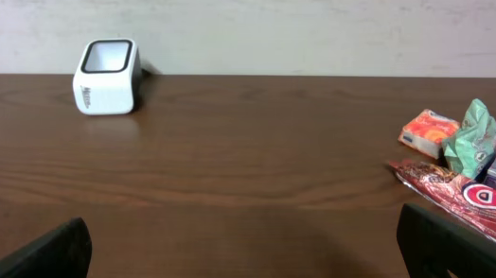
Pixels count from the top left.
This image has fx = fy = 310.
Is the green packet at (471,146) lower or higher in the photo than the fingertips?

The green packet at (471,146) is higher in the photo.

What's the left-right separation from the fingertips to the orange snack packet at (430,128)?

Estimate: 25.1 cm right.

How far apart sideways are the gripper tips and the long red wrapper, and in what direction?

Just about 23.3 cm right.

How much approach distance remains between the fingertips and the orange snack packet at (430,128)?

28.8 cm along the approach axis.

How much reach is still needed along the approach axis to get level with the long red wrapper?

Roughly 17.2 cm.

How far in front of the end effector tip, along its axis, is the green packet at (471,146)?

Roughly 22.5 cm.

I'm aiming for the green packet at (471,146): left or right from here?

Right, judging by the image.

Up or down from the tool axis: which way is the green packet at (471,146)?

Move down.

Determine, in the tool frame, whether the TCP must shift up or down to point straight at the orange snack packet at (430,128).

You'd move down.

